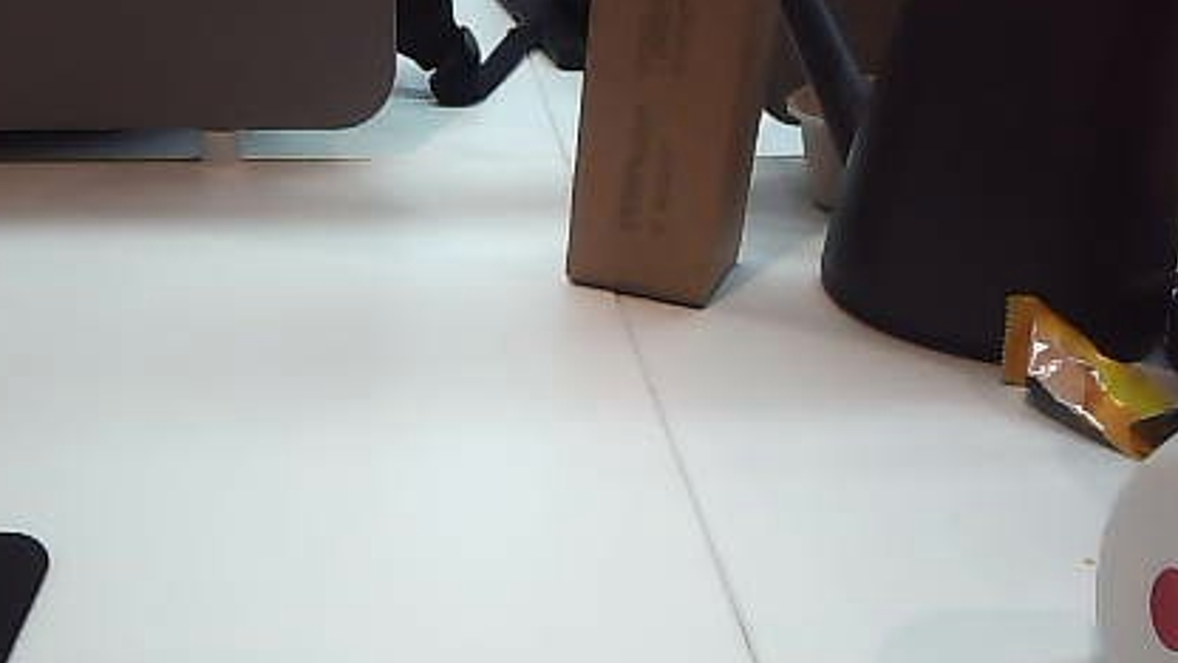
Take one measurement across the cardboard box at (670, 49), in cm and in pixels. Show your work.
Real span ≈ 7.2 cm
Opposite edges: (590, 42), (764, 59)
Apparent span = √((764 - 590)² + (59 - 42)²) = 175 px
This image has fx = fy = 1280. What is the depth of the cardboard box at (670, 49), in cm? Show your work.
Distance from the camera = focal length · real span / apparent span = 1280 · 7.2 / 175 = 52.7 cm
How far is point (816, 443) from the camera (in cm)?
46.5
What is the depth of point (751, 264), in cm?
61.7
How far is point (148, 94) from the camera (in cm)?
70.8
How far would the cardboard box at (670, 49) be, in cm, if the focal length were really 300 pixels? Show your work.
Distance from the camera = focal length · real span / apparent span = 300 · 7.2 / 175 = 12.3 cm
